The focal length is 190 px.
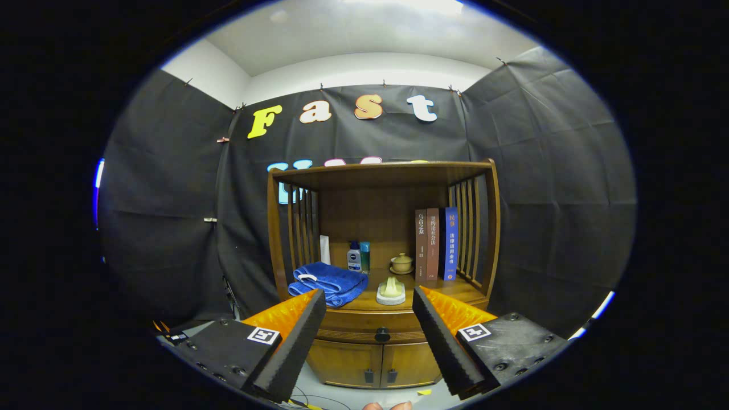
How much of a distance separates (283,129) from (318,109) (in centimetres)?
29.2

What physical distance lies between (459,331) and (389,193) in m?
0.694

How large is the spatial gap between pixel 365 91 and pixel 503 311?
74.18 inches

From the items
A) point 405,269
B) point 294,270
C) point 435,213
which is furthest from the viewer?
point 405,269

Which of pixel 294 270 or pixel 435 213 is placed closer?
pixel 294 270

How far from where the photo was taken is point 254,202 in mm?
1080

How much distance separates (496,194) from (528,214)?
59.1 cm

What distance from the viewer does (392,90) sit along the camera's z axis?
1.084m

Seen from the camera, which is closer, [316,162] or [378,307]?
[378,307]

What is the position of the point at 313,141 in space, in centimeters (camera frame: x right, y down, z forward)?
(-35.3, -52.6, 108.9)

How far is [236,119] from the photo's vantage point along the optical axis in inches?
43.02

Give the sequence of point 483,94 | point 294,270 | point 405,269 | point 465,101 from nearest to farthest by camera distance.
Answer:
1. point 294,270
2. point 405,269
3. point 483,94
4. point 465,101

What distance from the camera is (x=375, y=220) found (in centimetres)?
74.3

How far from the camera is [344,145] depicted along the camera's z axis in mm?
1083

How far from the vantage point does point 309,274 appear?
47.9 cm

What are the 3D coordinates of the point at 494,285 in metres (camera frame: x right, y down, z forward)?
(0.742, 0.494, 0.837)

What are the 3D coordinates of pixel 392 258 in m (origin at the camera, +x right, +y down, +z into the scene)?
(0.092, 0.199, 0.679)

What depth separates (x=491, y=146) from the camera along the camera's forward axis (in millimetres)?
905

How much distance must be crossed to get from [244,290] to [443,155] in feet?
5.831

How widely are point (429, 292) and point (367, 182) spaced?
512 millimetres

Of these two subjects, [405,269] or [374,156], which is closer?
[405,269]

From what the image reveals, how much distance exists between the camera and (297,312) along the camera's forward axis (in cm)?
9.5

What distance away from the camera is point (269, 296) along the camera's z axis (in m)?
1.081
